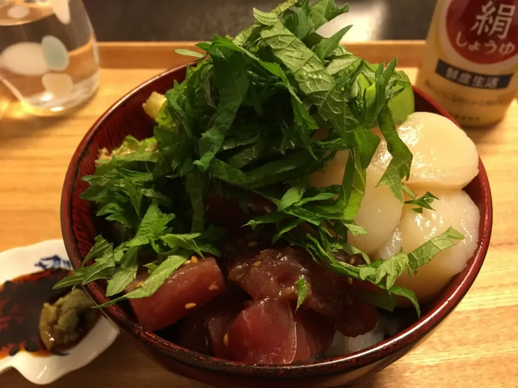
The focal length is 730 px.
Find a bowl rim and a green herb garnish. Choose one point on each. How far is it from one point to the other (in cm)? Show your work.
Bowl rim: at (277, 369), depth ~ 21.4 cm
Green herb garnish: at (301, 291), depth ~ 22.4 cm
Offset in the image plane ~ 2.3 cm
Depth offset = 22.4 - 21.4 = 1.0 cm
Straight-line distance = sqrt(offset in the image plane**2 + depth offset**2) = sqrt(2.3**2 + 1.0**2) = 2.5 cm
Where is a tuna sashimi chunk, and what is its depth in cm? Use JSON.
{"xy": [319, 278], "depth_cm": 23.2}
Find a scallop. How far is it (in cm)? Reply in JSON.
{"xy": [371, 205], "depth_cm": 24.3}
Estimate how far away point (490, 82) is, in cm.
36.3
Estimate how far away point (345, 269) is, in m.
0.229
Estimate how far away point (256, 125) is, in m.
0.243
